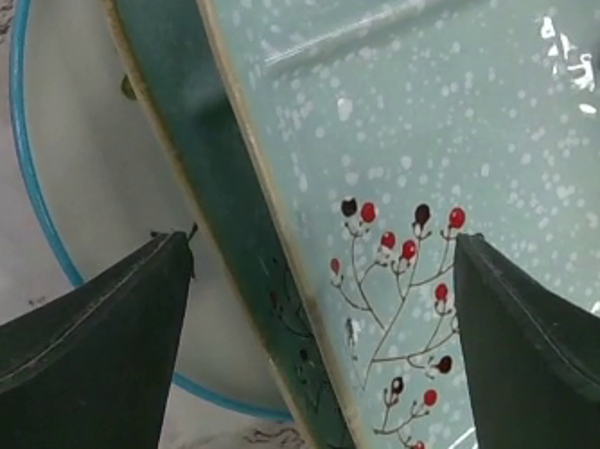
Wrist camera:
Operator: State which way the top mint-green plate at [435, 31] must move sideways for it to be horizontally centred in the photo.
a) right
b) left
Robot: b) left
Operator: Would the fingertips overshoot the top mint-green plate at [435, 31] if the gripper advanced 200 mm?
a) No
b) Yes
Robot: b) Yes
